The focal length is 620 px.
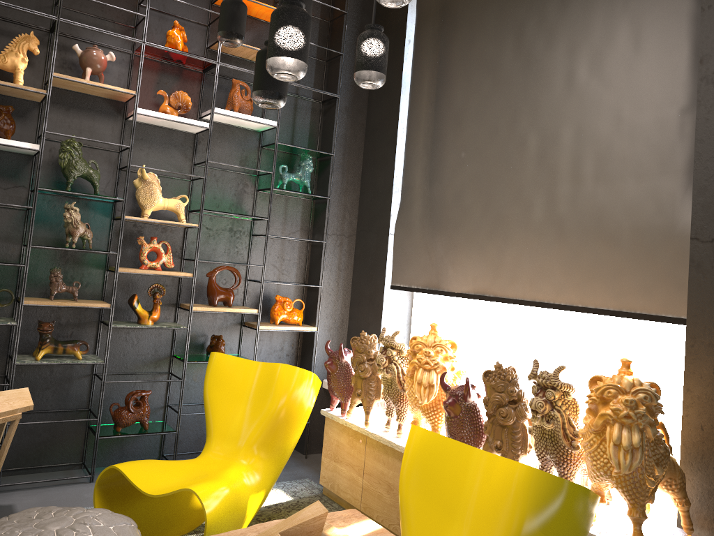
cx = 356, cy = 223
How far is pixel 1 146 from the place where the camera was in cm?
358

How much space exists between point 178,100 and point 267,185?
923mm

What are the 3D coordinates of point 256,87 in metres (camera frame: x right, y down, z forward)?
(-0.35, -0.47, 2.13)

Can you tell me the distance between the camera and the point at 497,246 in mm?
3664

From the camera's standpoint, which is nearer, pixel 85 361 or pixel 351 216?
pixel 85 361

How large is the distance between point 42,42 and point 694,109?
146 inches

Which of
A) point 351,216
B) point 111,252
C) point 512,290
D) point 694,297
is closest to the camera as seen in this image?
point 694,297

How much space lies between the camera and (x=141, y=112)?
12.9 feet

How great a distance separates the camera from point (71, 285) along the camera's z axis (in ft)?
12.9

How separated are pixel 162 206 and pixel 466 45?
7.45 ft

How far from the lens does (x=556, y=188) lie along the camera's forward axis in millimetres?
3373

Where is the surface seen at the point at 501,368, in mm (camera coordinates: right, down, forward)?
(644, 644, 2746)

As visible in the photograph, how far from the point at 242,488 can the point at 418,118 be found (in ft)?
8.87

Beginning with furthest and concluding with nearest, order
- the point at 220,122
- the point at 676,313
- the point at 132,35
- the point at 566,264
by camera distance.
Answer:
the point at 220,122 → the point at 132,35 → the point at 566,264 → the point at 676,313

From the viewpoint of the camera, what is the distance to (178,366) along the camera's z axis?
430 cm

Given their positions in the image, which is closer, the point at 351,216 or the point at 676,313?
the point at 676,313

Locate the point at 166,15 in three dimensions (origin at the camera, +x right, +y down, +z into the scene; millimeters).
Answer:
(-1322, -1448, 4292)

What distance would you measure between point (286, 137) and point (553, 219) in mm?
2261

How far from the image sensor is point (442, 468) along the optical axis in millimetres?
2045

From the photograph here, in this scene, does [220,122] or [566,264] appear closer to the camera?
[566,264]

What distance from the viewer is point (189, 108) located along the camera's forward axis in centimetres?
422

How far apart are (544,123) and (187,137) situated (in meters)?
2.42

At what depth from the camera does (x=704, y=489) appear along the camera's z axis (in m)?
2.37
